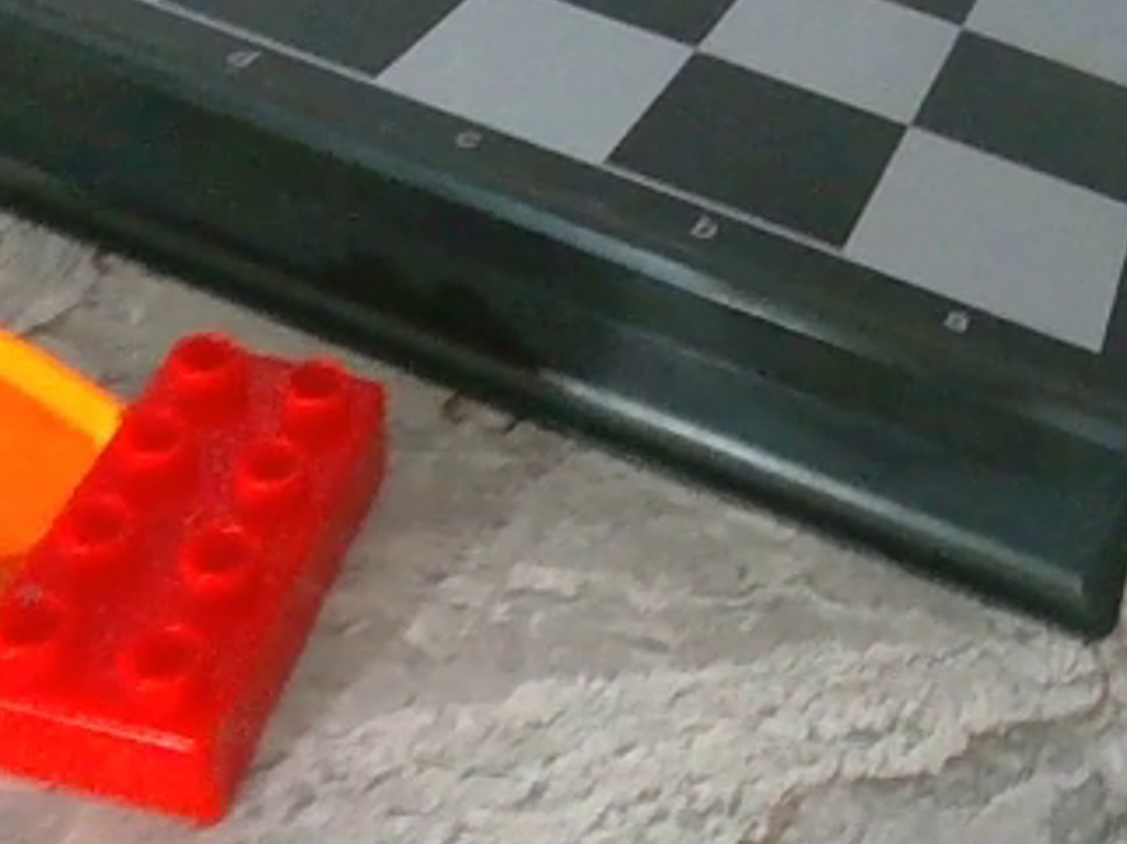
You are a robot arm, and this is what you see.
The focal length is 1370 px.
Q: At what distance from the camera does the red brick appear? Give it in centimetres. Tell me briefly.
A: Around 17.0 cm.
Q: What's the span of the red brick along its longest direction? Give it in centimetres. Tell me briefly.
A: 6.4 cm end to end.
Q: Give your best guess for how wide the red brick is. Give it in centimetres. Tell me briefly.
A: Looks like 3.4 cm.
